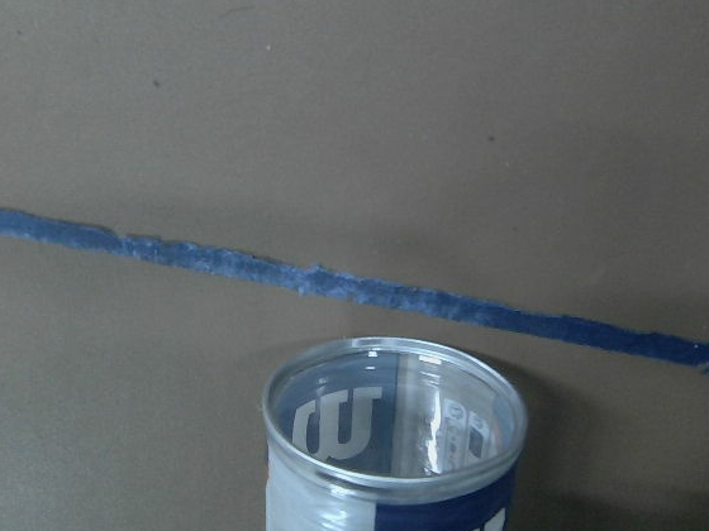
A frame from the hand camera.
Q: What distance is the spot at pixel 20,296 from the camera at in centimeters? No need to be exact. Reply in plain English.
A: The depth is 21cm.
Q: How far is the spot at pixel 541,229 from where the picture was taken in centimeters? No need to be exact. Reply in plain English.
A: Depth: 19cm.
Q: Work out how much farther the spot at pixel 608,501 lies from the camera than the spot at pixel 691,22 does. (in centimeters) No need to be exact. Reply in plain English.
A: The spot at pixel 608,501 sits 5cm further back.
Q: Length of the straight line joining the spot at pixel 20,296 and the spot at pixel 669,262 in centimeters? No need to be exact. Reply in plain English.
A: Looks like 23cm.
